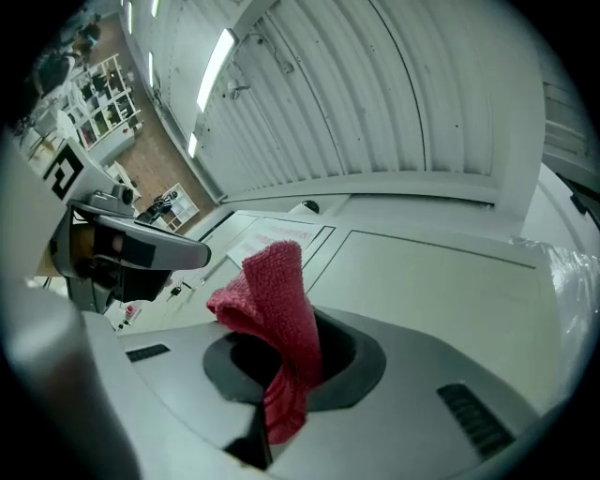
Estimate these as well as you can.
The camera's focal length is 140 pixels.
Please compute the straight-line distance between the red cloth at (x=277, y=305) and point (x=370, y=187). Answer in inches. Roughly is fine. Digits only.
48
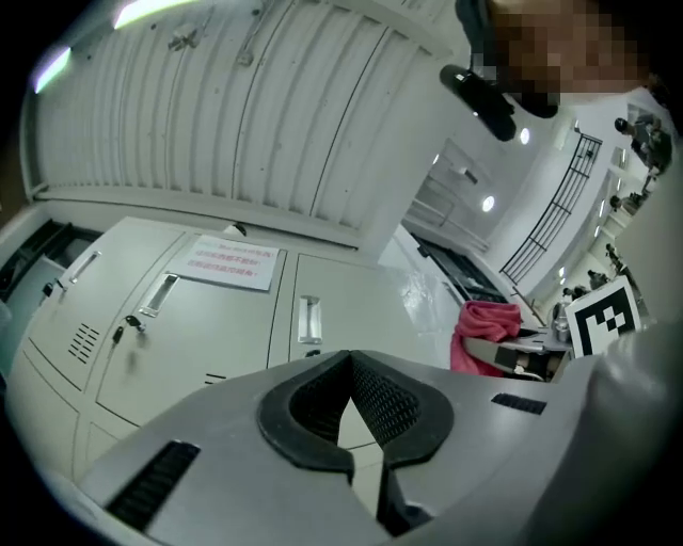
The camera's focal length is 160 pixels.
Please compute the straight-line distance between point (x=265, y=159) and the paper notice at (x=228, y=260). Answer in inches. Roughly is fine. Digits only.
47
